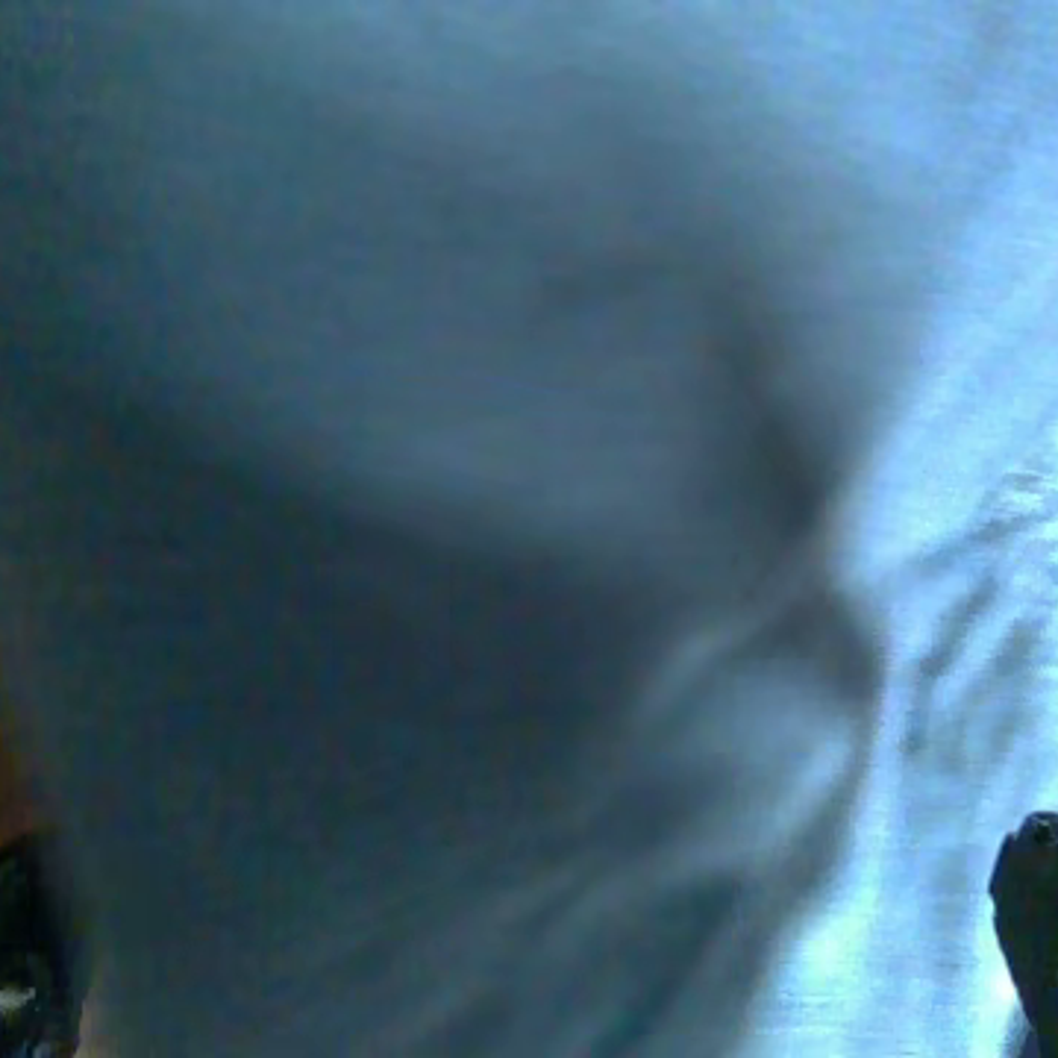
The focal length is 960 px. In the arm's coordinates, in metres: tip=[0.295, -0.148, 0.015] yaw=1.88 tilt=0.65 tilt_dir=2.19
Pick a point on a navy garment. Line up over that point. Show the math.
Navy garment: at (633, 407)
Spot straight below the gripper: (417, 761)
Error right in the picture ≈ 0.035 m
Error up in the picture ≈ 0.040 m
Picture right, in the arm's axes = (cos(yaw), sin(yaw)) = (cos(1.88), sin(1.88)) = (-0.304, 0.953)
Picture up, in the arm's axes = (-sin(yaw), cos(yaw)) = (-0.953, -0.304)
Move = error right × picture right + error up × picture up = 0.035 × (-0.304, 0.953) + 0.040 × (-0.953, -0.304) = (-0.049, 0.021) m
Goal = tip + move = (0.295, -0.148) + (-0.049, 0.021) = (0.246, -0.127) m
Length of the move = √((-0.049)² + 0.021²) = 0.053 m
Already lined up (within 0.02 m)? 0.053 ≥ 0.02, so no
